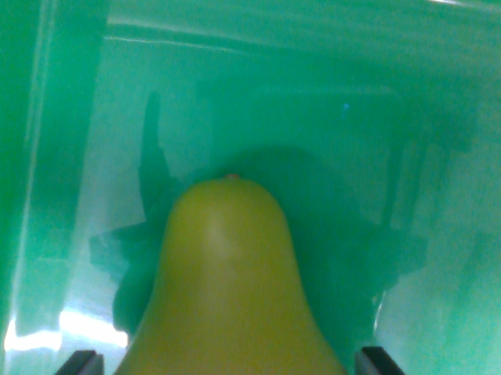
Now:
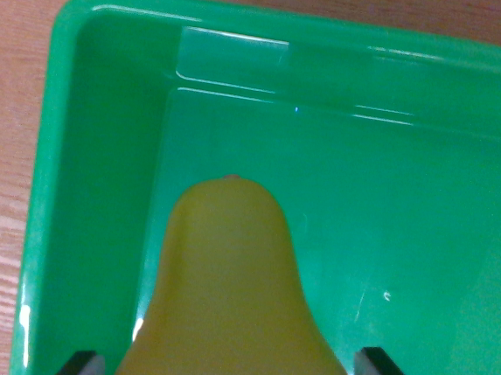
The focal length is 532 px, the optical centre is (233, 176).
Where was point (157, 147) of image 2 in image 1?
[25, 91]
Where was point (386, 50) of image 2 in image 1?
out of view
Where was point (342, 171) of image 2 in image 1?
[468, 153]
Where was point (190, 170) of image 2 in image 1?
[105, 149]
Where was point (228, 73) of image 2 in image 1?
out of view
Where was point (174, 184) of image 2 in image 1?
[69, 182]
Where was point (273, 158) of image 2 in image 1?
[302, 121]
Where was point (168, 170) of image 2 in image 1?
[54, 149]
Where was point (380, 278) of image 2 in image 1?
out of view
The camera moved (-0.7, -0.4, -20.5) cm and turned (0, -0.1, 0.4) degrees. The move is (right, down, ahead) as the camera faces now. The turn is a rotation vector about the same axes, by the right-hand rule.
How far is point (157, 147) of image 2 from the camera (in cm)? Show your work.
Match in image 1: (25, 91)
Lens distortion: small
Corrected for the turn = (25, 91) rotated by (0, 0.1, -0.4) degrees = (25, 93)
Disparity in x = 25 − 157 = -132 px
Pixels from centre = 25 − 233 = -208 px
Depth = (focal length × move right − pixels from centre × move ahead) / disparity = (532 × (-0.7) − (-208) × (-20.5)) / (-132) = (-372.4 − 4264) / (-132) = -4636.4 / (-132) = 35.1 cm
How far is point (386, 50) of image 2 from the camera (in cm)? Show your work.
Match in image 1: out of view, so can't triangulate
Estimated depth ≈ 21.9 cm
